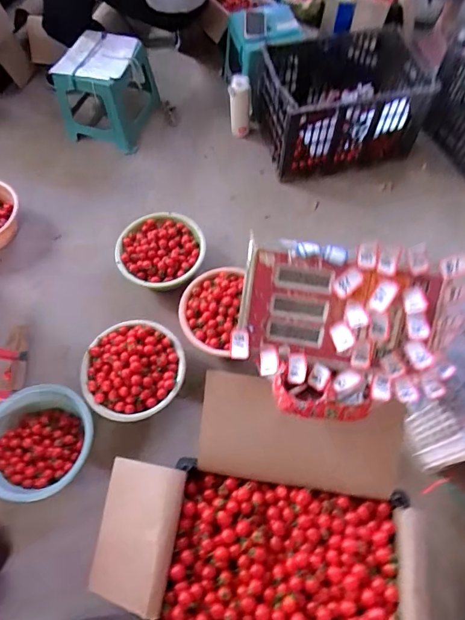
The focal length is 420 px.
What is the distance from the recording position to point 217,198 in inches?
58.02

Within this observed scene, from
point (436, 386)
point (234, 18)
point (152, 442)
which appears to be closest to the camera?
point (436, 386)

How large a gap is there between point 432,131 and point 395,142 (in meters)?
0.204

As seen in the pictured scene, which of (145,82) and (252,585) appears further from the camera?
(145,82)

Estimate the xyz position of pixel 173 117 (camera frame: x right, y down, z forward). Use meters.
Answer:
(-0.220, -0.724, 1.559)

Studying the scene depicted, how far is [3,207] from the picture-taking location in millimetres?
1345

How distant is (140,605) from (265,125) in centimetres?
136.8

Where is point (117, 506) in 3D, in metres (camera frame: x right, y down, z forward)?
(-0.203, 0.346, 0.731)

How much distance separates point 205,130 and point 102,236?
21.27 inches

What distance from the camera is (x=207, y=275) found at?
3.827 feet

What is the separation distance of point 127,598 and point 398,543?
45.5 centimetres

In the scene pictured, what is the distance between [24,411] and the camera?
1.057m

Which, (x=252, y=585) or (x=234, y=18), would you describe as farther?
(x=234, y=18)

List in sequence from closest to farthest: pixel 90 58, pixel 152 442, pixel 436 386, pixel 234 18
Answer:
pixel 436 386 < pixel 152 442 < pixel 90 58 < pixel 234 18

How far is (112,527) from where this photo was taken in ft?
2.344

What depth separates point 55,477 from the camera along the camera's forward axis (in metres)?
0.990

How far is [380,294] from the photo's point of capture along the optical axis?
0.494 metres

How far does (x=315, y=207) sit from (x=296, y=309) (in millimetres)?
975

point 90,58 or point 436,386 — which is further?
point 90,58

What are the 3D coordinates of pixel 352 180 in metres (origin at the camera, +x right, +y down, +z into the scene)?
(0.415, -0.450, 1.442)

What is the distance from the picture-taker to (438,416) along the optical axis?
909mm

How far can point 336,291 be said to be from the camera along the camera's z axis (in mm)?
501

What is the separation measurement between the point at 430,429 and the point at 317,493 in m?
0.375
